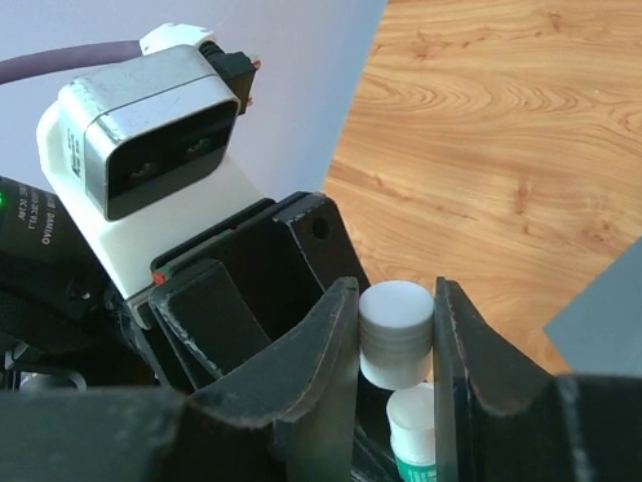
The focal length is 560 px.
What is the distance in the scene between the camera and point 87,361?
271mm

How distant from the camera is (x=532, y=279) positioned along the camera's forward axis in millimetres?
486

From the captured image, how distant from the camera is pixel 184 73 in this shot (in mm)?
159

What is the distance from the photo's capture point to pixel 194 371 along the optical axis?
0.567 ft

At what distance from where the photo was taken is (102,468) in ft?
0.111

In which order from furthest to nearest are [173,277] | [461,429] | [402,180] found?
[402,180]
[173,277]
[461,429]

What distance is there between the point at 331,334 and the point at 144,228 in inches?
3.85

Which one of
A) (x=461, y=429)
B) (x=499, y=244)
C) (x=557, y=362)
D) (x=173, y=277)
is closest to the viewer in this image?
(x=461, y=429)

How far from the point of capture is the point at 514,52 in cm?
55.5

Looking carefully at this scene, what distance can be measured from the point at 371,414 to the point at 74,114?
0.132 meters

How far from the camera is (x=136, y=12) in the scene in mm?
645

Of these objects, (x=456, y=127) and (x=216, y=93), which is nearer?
(x=216, y=93)

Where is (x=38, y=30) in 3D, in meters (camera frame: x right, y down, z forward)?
(-0.289, -0.218, 0.605)

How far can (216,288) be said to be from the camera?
170 millimetres

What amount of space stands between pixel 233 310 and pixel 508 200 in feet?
1.359

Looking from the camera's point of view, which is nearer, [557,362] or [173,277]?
[173,277]

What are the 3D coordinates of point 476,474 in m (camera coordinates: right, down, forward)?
(0.019, 0.028, 0.065)

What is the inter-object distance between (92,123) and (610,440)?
5.61 inches

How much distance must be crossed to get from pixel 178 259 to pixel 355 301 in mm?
66

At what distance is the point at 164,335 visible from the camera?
181mm

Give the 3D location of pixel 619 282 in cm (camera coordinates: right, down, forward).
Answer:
(24.0, 3.4, 42.0)

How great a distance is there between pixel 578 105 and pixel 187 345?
44.7 centimetres

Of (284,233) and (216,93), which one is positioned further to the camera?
(284,233)
